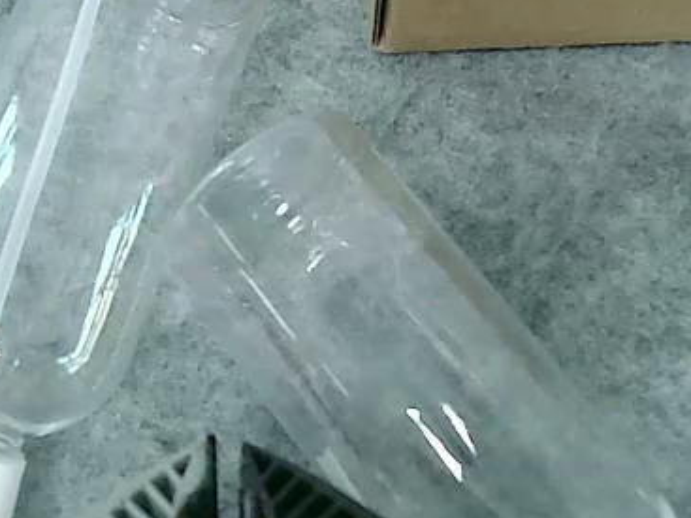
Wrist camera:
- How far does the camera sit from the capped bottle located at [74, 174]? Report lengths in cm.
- Approx. 19 centimeters
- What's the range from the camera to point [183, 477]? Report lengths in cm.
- Approx. 12 centimeters
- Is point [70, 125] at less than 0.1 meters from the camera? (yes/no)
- No
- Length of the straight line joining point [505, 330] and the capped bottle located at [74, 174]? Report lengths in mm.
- Approx. 99 millimeters
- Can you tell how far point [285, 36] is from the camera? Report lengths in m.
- Approx. 0.20 meters
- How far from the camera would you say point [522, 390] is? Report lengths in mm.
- Approx. 168 millimeters
